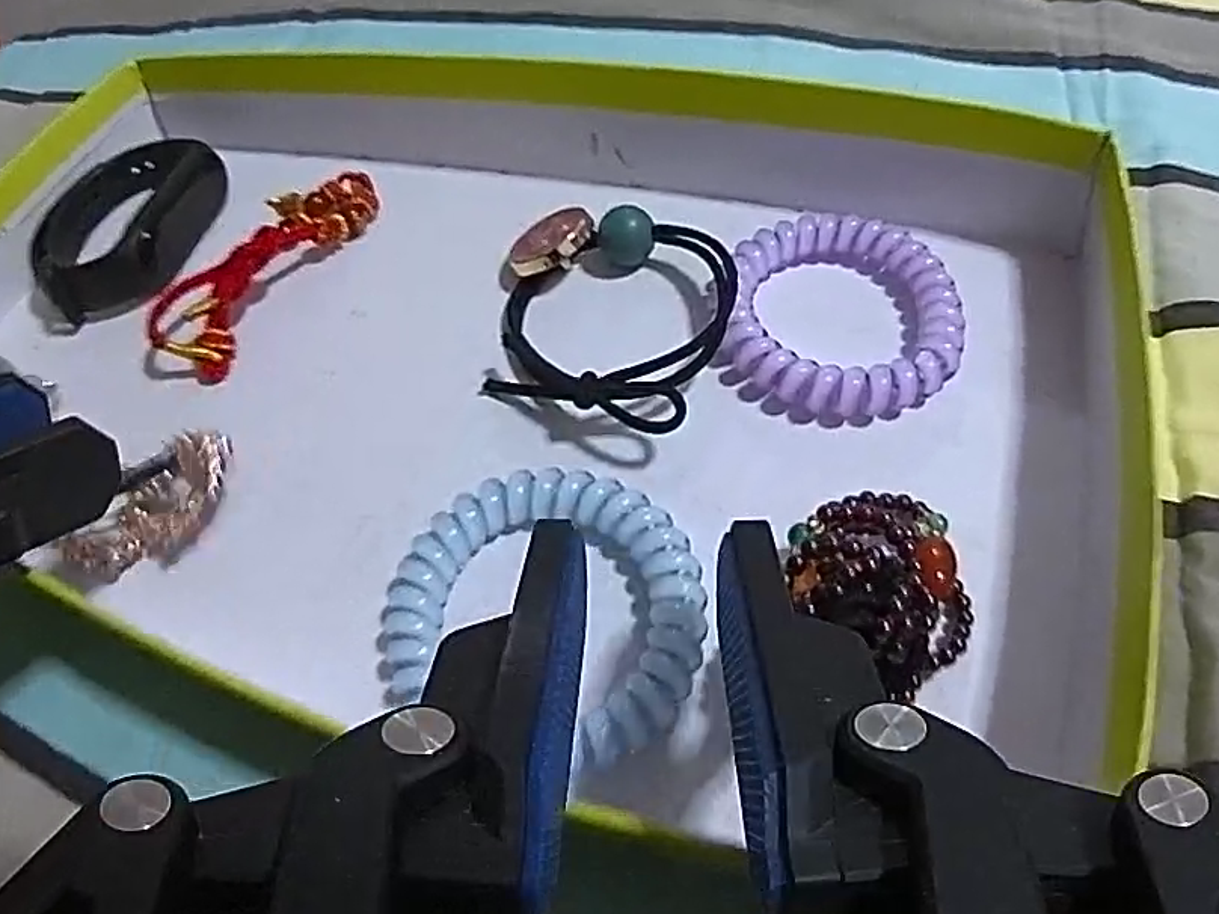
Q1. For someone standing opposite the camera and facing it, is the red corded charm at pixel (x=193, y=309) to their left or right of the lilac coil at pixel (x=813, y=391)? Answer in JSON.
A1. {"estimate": "right"}

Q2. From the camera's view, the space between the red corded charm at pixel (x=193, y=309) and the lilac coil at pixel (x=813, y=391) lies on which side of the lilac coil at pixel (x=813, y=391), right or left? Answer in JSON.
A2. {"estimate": "left"}

